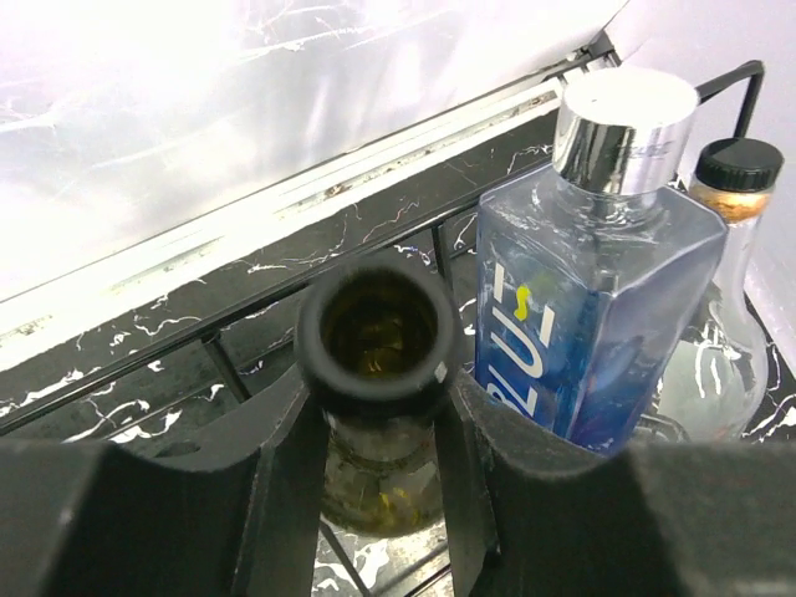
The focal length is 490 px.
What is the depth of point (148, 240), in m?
0.374
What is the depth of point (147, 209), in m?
0.335
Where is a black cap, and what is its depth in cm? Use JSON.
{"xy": [741, 164], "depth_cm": 18.9}
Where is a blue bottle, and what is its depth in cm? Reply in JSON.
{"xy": [598, 255], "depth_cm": 14.0}
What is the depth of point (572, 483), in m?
0.042
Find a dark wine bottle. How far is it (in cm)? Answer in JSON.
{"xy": [379, 336], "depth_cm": 12.6}
